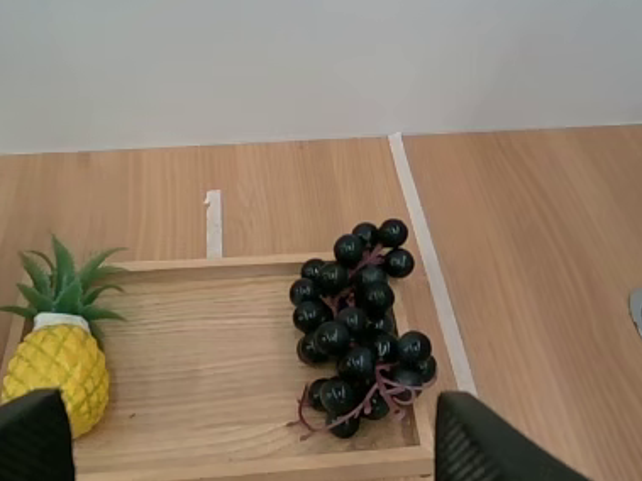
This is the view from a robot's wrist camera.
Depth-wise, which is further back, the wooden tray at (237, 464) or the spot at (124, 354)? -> The spot at (124, 354).
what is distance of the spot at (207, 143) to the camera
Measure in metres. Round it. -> About 0.58 metres.
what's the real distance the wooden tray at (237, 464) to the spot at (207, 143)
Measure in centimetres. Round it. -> About 30 centimetres.
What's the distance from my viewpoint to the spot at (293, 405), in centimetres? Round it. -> About 42 centimetres.
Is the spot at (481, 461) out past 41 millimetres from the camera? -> Yep.
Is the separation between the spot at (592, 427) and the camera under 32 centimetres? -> Nope.
